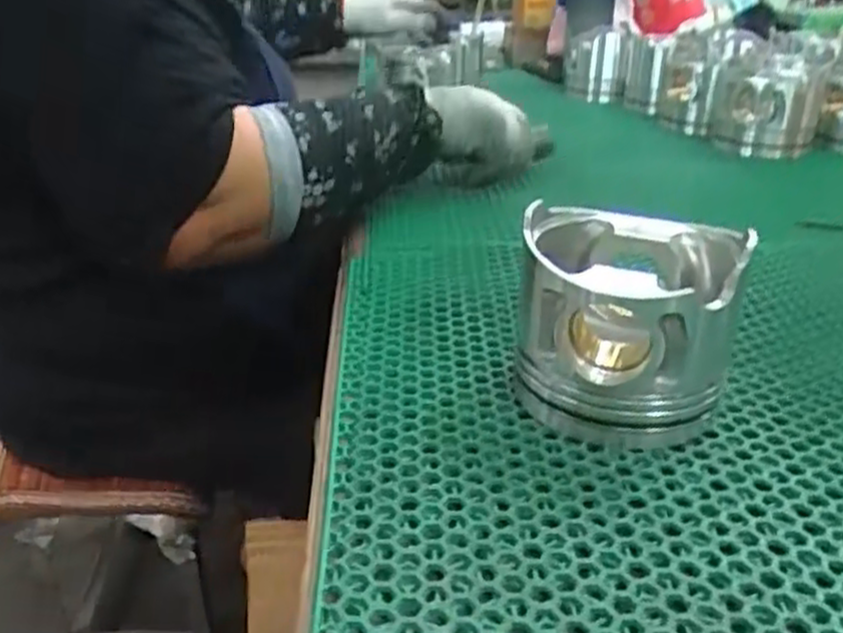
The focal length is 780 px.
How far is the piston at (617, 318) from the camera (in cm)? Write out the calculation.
Edges: (631, 214), (631, 448)
Actual size ≈ 12.5 cm
Size in the image = 448 - 214 = 234 px
Depth = focal length * actual size / size in the image = 780 * 12.5 / 234 = 41.7 cm
